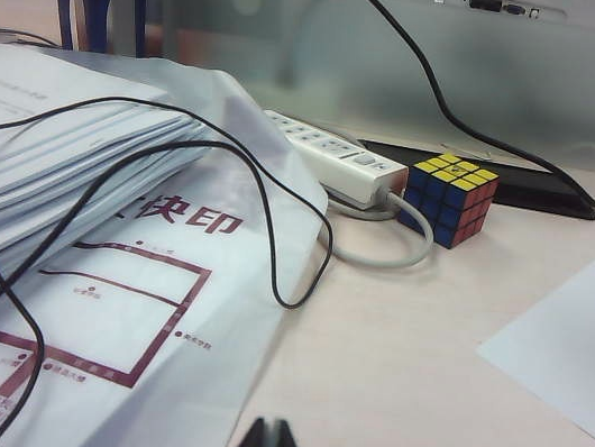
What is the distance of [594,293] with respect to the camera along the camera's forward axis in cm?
40.2

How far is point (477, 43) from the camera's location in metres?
0.59

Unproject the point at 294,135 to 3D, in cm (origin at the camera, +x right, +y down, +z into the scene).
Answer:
(-0.3, -8.8, 51.1)

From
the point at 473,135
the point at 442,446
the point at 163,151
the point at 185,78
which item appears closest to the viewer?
the point at 442,446

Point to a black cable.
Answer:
(275,280)

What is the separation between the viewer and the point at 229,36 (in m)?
0.63

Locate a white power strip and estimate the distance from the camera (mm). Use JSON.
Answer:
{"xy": [327, 157], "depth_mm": 469}

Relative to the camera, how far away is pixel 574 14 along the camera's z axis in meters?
0.67

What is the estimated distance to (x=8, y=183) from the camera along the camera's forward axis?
0.29 meters

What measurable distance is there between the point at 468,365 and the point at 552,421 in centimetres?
5.5

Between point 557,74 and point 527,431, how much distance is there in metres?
0.46

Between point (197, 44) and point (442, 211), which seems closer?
point (442, 211)

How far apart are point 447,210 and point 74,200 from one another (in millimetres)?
282

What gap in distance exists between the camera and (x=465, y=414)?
28.4cm

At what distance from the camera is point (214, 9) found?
0.61m

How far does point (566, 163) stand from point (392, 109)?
23.4 centimetres

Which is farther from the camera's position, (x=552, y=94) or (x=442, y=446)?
(x=552, y=94)

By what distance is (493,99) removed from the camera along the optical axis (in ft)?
2.03

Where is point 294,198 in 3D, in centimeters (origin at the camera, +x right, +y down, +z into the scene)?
(-0.2, -2.0, 40.0)

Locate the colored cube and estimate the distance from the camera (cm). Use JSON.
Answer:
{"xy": [451, 197], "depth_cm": 41.6}
